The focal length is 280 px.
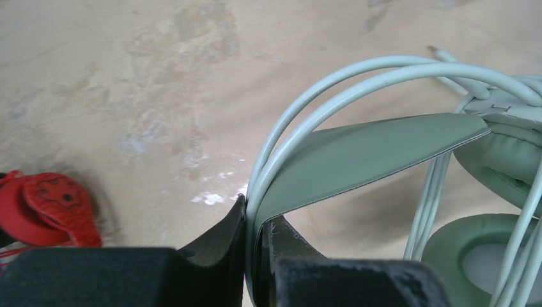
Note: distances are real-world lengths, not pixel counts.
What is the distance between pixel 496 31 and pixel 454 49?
1.80 inches

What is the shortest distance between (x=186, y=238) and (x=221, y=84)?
0.188 metres

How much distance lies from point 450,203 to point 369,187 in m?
0.086

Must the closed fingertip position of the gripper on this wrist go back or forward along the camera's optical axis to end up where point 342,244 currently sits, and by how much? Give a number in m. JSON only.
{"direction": "forward", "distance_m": 0.154}

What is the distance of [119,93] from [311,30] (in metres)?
0.249

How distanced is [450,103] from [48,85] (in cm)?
49.3

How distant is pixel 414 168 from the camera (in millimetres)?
296

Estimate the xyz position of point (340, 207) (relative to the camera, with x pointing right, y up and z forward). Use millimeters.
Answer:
(72, -57, 304)

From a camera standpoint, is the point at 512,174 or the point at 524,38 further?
the point at 524,38

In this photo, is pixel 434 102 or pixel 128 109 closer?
pixel 434 102

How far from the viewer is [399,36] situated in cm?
30.3

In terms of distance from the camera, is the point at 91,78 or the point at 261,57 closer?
the point at 261,57

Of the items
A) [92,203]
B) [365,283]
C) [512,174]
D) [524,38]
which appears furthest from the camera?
[92,203]

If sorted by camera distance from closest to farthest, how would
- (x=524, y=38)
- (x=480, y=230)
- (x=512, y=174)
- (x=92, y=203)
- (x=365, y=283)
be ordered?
(x=365, y=283) < (x=512, y=174) < (x=480, y=230) < (x=524, y=38) < (x=92, y=203)

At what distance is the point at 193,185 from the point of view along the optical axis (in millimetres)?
327

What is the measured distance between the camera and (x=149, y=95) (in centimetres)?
33.9

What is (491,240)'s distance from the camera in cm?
17.5

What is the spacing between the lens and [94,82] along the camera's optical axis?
0.349 meters

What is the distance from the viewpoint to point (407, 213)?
29.5 cm

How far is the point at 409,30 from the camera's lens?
0.991 ft

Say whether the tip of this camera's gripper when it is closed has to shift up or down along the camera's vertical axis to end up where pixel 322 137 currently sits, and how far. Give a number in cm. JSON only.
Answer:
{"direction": "up", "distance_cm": 3.4}

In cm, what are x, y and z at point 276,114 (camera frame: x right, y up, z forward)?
(0.1, 4.7, 31.7)

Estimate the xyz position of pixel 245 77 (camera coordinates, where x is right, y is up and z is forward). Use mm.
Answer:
(-35, 93, 324)

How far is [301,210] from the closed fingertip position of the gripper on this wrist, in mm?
169

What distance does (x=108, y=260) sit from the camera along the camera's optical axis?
1.34 inches

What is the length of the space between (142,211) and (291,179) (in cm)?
28.3

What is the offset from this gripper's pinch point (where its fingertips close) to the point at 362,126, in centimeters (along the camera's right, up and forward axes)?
(4.9, 3.9, -1.9)
